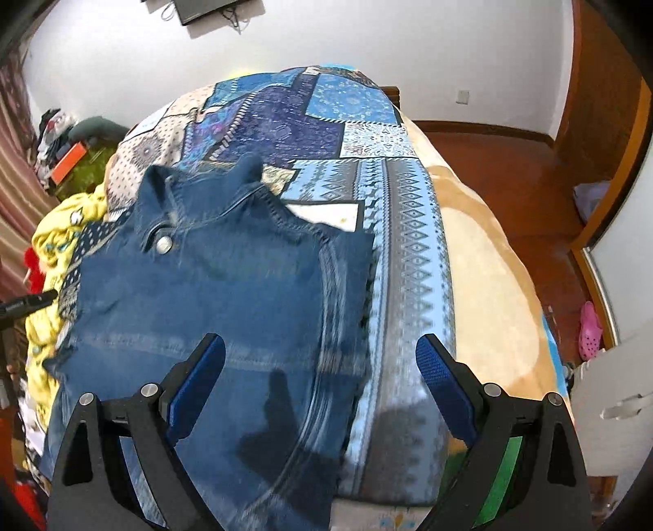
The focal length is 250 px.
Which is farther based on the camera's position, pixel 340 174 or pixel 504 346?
pixel 340 174

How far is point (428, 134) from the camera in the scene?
127.3 cm

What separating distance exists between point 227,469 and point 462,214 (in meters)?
0.31

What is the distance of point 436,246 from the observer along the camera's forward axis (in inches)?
8.15

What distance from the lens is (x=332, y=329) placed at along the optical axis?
16.8 centimetres

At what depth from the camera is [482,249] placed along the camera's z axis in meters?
0.20

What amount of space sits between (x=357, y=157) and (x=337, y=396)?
1.072ft

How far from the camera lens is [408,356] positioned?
164 millimetres

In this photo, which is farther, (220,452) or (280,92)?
(280,92)

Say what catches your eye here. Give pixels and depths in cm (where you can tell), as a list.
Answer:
- metal button (163, 244): 23.8 cm
- patterned bed cover (408, 229): 22.4 cm
- blue denim jacket (229, 294): 21.1 cm
- beige blanket (490, 286): 18.0 cm
- pink shoe (590, 331)

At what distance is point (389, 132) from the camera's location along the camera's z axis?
1.336ft

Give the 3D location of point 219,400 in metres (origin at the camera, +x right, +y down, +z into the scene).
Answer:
(-0.076, 0.099, 0.162)

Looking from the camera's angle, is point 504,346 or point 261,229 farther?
point 261,229

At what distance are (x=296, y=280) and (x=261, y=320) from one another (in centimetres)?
4.4

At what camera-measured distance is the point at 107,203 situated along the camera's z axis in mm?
456

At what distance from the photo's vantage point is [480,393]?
64 mm

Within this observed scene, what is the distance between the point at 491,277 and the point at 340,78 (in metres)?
0.58

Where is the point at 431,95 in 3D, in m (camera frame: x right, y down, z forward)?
(0.649, -1.009, 1.093)
